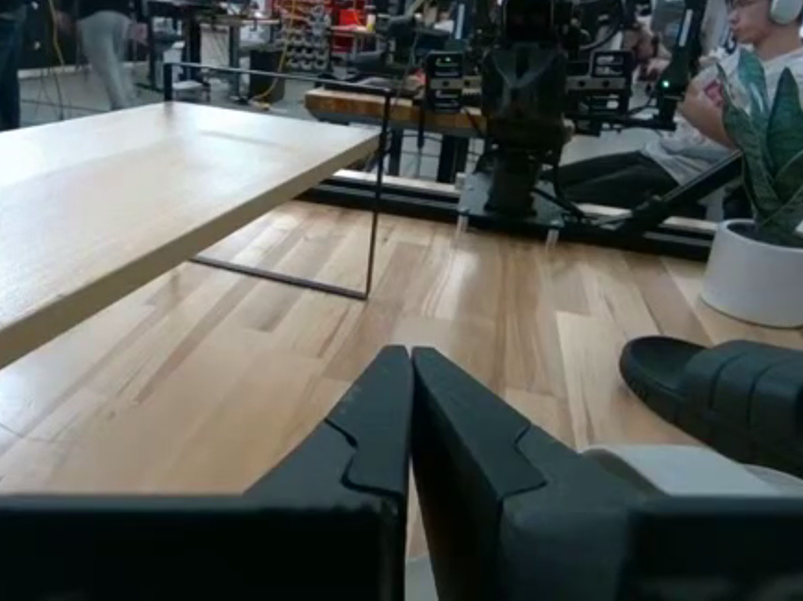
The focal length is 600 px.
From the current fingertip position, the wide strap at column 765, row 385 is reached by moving 0.232 m right, 0.131 m down and 0.219 m forward.
